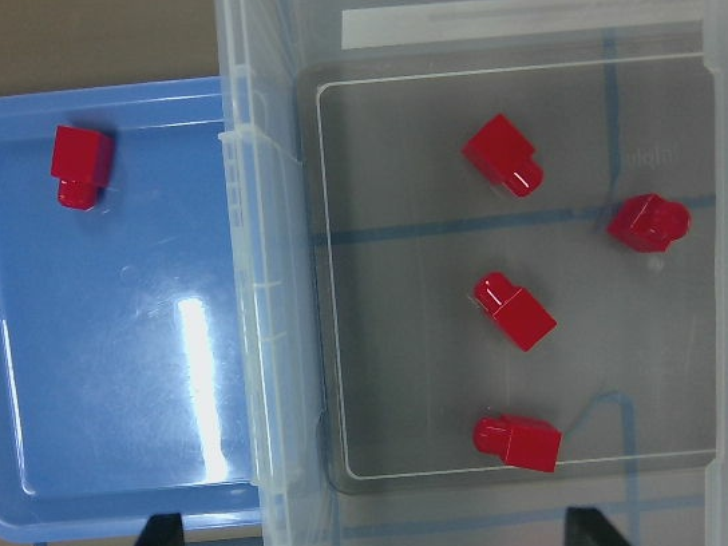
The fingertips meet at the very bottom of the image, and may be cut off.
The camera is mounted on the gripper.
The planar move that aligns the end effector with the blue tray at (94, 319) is 19 cm left and 1 cm up.
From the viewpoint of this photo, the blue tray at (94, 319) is 49 cm away.
